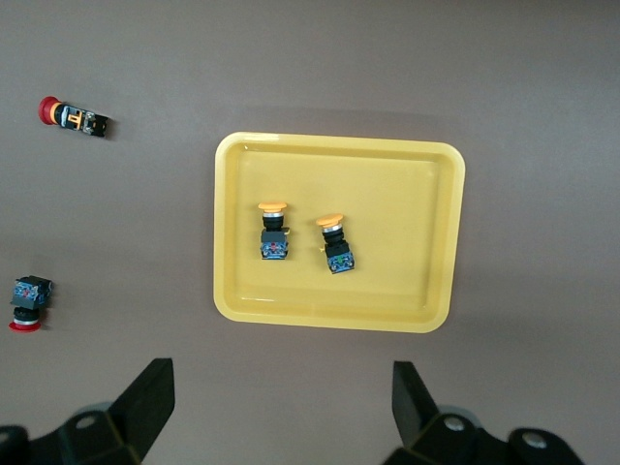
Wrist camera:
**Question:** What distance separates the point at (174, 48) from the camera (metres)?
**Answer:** About 0.506 metres

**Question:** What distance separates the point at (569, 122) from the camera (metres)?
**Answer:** About 0.503 metres

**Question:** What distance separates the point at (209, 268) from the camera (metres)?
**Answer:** About 0.556 metres

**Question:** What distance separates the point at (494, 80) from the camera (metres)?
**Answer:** About 0.497 metres

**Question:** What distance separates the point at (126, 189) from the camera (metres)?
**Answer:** About 0.540 metres

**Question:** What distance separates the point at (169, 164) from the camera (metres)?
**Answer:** About 0.532 metres

